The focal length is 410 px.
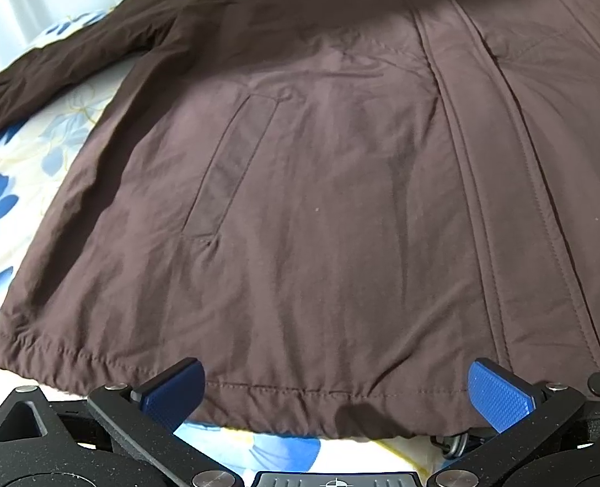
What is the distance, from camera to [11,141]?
38.7 centimetres

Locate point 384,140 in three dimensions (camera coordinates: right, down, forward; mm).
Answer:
(70, -88, 335)

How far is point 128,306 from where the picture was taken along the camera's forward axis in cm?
26.0

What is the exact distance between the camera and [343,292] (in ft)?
0.852

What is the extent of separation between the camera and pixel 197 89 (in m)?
0.407

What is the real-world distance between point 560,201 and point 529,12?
0.351 metres

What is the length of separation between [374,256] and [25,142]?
1.296 ft

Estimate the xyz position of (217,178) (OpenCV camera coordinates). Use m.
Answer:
(-0.068, -0.053, 0.330)

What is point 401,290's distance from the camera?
0.257 m

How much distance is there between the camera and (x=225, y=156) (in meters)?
0.345

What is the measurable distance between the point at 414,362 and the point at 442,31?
0.400 metres

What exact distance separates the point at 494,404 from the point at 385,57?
39.5 cm

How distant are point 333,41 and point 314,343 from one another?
0.354 m

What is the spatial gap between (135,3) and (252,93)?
0.346 m

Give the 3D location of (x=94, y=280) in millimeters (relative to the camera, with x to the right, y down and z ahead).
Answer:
(-151, 25, 274)

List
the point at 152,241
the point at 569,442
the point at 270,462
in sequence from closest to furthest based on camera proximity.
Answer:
the point at 569,442 < the point at 270,462 < the point at 152,241

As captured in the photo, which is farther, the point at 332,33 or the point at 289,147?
the point at 332,33

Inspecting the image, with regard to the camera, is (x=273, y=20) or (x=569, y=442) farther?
(x=273, y=20)

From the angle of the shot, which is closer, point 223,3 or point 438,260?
point 438,260

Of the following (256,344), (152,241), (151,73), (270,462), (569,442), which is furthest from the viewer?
(151,73)

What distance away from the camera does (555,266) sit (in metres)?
0.249

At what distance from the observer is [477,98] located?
353 mm

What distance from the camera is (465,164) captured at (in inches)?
12.24
